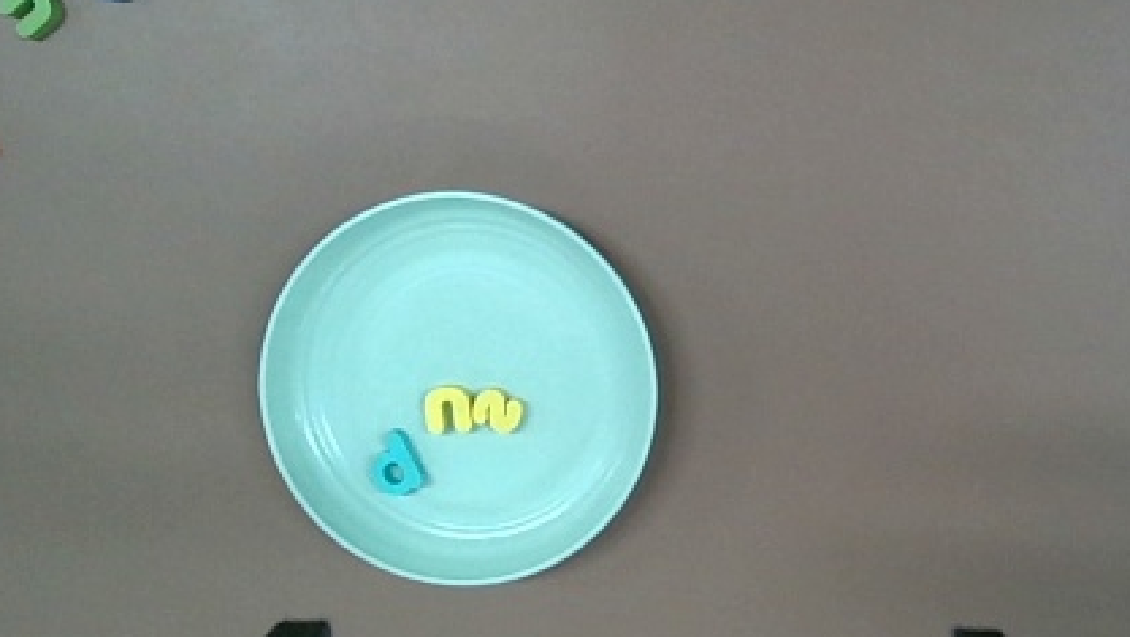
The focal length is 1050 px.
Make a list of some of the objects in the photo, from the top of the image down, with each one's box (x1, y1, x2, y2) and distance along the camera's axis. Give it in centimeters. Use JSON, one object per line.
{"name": "turquoise plate", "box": [260, 192, 658, 585], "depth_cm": 53.5}
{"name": "yellow letter", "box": [472, 388, 526, 434], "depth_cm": 53.4}
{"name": "blue letter", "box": [371, 428, 425, 496], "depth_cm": 53.9}

